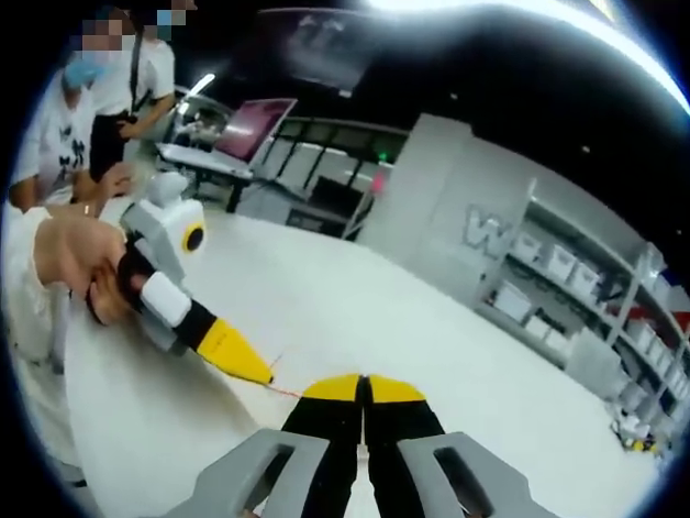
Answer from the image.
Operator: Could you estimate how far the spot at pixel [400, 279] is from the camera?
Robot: 0.87 m
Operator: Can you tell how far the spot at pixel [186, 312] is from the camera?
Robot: 0.11 m
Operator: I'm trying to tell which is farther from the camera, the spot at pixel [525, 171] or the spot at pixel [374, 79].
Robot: The spot at pixel [374, 79]
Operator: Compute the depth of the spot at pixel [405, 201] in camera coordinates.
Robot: 2.78 m
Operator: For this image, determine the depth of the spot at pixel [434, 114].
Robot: 2.60 m
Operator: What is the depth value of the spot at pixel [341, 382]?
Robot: 0.09 m
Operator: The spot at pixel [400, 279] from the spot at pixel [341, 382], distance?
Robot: 0.81 m
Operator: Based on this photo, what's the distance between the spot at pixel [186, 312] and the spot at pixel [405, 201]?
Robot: 2.89 m
